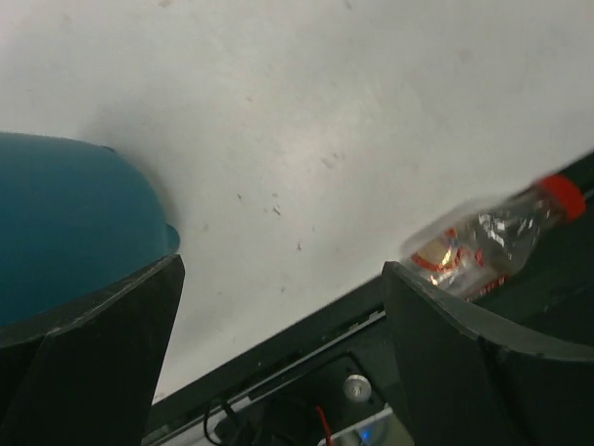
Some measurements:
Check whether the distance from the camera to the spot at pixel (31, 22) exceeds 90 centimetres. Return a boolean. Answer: false
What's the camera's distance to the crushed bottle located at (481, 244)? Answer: 30.8 centimetres
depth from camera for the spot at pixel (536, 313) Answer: 33.8 centimetres
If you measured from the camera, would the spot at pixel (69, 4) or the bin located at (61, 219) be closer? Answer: the bin located at (61, 219)
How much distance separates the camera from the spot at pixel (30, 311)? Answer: 23.4 centimetres
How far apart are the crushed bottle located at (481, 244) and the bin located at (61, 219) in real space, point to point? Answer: 32.0 centimetres
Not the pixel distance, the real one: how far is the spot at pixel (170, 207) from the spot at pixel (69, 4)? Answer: 24.3 centimetres
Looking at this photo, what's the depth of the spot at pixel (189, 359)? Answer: 45.1 centimetres
